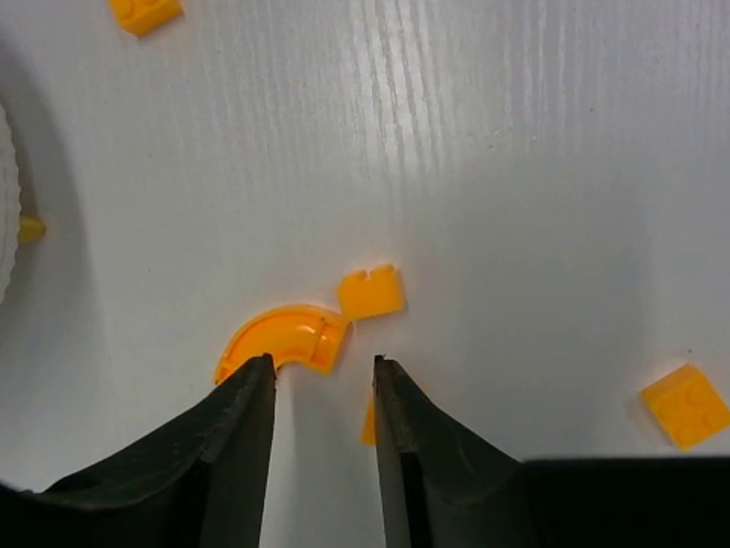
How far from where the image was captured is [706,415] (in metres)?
0.15

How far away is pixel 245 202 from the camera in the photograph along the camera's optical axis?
17.1cm

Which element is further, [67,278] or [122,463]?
[67,278]

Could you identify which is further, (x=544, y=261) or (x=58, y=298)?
(x=58, y=298)

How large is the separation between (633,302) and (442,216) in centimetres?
5.6

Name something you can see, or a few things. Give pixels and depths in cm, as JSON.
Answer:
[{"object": "curved orange lego", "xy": [286, 342], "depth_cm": 17.0}]

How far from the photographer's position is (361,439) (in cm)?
17.5

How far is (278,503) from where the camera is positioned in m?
0.18

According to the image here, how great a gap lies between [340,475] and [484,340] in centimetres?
6.0

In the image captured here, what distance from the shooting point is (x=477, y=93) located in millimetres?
158

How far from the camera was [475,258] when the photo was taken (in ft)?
0.54

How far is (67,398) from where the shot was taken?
18.9cm

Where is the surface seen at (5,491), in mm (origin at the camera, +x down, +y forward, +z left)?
(15, 39, 25)

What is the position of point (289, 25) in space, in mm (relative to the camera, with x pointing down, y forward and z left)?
(-67, 163, 21)

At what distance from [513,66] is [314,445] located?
12.0 centimetres

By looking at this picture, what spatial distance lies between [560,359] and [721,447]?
4.9 cm

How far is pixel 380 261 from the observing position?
16.8 cm

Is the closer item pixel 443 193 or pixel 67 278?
pixel 443 193
